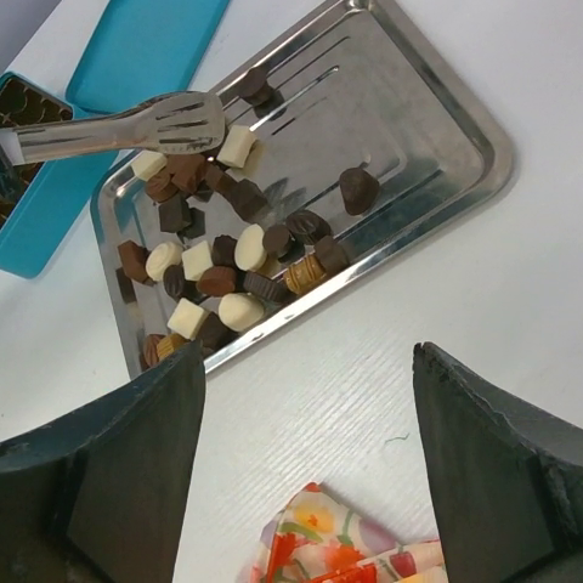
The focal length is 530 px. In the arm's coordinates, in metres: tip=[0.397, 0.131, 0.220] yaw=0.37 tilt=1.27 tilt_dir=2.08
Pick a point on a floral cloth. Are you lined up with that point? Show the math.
Floral cloth: pixel (324, 545)
Where the gripper would land if it went straight down: (446, 427)
Gap right in the image ≈ -0.078 m
Gap up in the image ≈ -0.069 m
Image right, in the arm's axes = (cos(yaw), sin(yaw)) = (cos(0.37), sin(0.37)) = (0.932, 0.362)
Image up, in the arm's axes = (-sin(yaw), cos(yaw)) = (-0.362, 0.932)
Move = gap right * image right + gap up * image up = -0.078 * (0.932, 0.362) + (-0.069) * (-0.362, 0.932) = (-0.048, -0.093) m
Target = tip + move = (0.397, 0.131) + (-0.048, -0.093) = (0.349, 0.038) m
Length of the move = sqrt((-0.048)^2 + (-0.093)^2) = 0.105 m
Lined up (within 0.02 m)? 0.105 >= 0.02, so no
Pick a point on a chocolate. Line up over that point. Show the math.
Chocolate: pixel (360, 187)
Where the gripper would land if it went straight down: (446, 427)
Gap right in the image ≈ -0.047 m
Gap up in the image ≈ 0.176 m
Image right, in the arm's axes = (cos(yaw), sin(yaw)) = (cos(0.37), sin(0.37)) = (0.932, 0.362)
Image up, in the arm's axes = (-sin(yaw), cos(yaw)) = (-0.362, 0.932)
Move = gap right * image right + gap up * image up = -0.047 * (0.932, 0.362) + 0.176 * (-0.362, 0.932) = (-0.108, 0.147) m
Target = tip + move = (0.397, 0.131) + (-0.108, 0.147) = (0.289, 0.278) m
Length of the move = sqrt((-0.108)^2 + 0.147^2) = 0.182 m
Lined up already (within 0.02 m)? 0.182 >= 0.02, so no
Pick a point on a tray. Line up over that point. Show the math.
Tray: pixel (381, 112)
Where the gripper would land if it went straight down: (446, 427)
Gap right in the image ≈ -0.029 m
Gap up in the image ≈ 0.248 m
Image right, in the arm's axes = (cos(yaw), sin(yaw)) = (cos(0.37), sin(0.37)) = (0.932, 0.362)
Image up, in the arm's axes = (-sin(yaw), cos(yaw)) = (-0.362, 0.932)
Move = gap right * image right + gap up * image up = -0.029 * (0.932, 0.362) + 0.248 * (-0.362, 0.932) = (-0.117, 0.221) m
Target = tip + move = (0.397, 0.131) + (-0.117, 0.221) = (0.280, 0.352) m
Length of the move = sqrt((-0.117)^2 + 0.221^2) = 0.250 m
Lined up already (within 0.02 m)? 0.250 >= 0.02, so no
